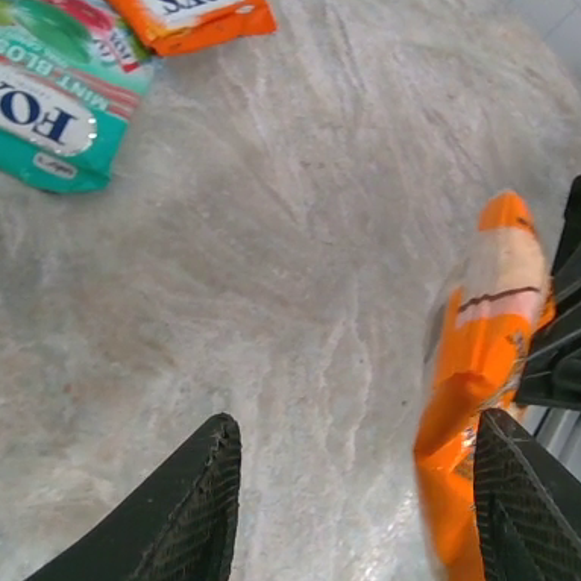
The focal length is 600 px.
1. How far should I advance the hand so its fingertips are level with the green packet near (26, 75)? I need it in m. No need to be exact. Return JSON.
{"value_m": 0.28}
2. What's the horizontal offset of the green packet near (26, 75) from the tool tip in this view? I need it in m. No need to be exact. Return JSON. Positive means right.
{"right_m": -0.19}
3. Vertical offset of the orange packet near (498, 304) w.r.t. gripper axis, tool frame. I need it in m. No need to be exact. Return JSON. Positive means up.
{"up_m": 0.01}
